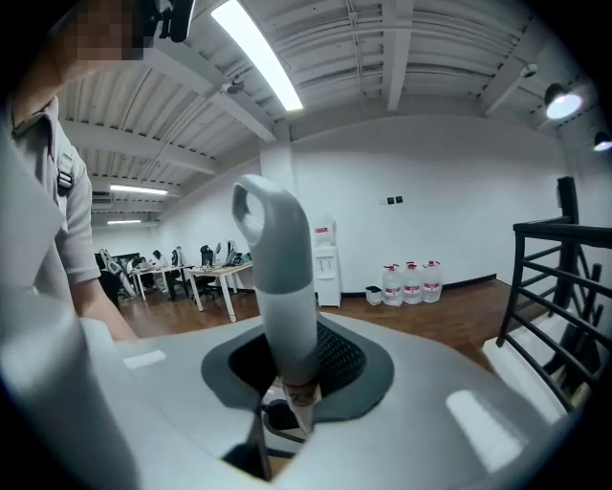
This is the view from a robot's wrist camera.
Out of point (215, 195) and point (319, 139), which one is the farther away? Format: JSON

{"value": "point (215, 195)"}

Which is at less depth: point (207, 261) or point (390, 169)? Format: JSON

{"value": "point (390, 169)"}

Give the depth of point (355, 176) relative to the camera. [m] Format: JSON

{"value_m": 1.9}

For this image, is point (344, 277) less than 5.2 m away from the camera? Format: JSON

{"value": true}

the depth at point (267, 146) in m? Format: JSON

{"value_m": 2.1}

